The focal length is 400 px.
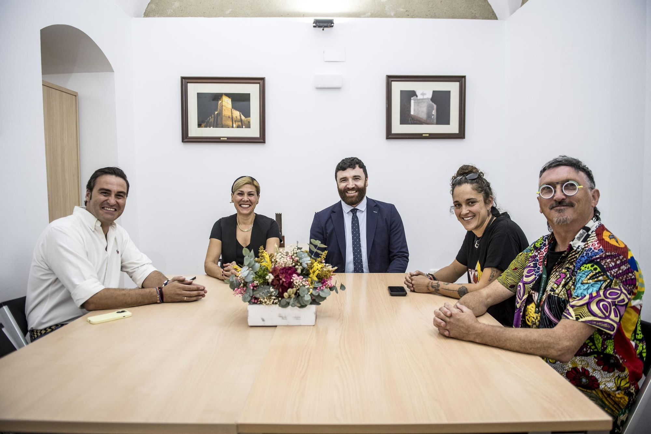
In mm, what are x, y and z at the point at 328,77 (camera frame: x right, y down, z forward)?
(27, -1368, 3879)

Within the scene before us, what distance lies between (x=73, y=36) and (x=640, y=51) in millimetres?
4122

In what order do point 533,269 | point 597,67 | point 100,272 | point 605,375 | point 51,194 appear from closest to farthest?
point 605,375 → point 533,269 → point 100,272 → point 597,67 → point 51,194

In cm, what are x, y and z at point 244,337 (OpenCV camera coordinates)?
(-32, 48, 158)

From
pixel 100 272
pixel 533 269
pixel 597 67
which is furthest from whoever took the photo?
pixel 597 67

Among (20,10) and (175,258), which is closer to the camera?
(20,10)

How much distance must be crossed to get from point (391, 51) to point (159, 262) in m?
3.17

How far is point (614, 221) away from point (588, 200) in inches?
52.5

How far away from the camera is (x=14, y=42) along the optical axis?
2.40 m

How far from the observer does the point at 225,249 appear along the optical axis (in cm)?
312

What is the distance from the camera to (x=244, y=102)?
12.8ft

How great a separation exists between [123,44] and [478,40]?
3.43 m

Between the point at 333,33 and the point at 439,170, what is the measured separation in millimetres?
1719

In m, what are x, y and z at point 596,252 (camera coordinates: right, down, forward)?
(1.01, 0.13, 1.48)

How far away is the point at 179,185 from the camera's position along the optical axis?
399cm

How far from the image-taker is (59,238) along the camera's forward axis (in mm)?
1999

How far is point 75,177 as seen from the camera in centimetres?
367

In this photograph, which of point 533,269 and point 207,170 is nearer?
point 533,269

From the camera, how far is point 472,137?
13.1ft

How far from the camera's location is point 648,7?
251cm

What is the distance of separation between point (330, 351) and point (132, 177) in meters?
3.23

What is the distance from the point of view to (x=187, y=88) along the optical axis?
3.88m

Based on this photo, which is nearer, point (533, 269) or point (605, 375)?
point (605, 375)
